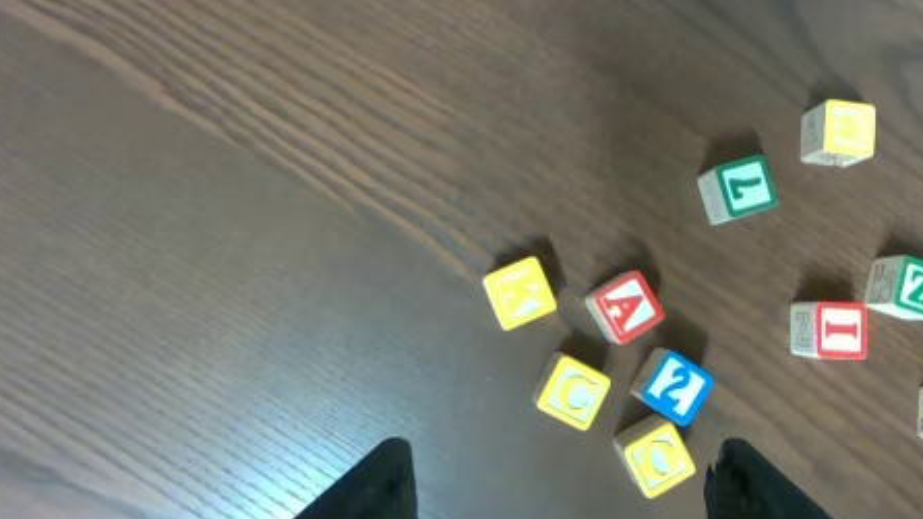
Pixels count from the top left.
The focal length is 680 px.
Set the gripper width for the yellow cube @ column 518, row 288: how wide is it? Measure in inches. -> approx. 1.2 inches
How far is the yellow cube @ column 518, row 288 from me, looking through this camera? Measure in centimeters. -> approx. 34.8 centimeters
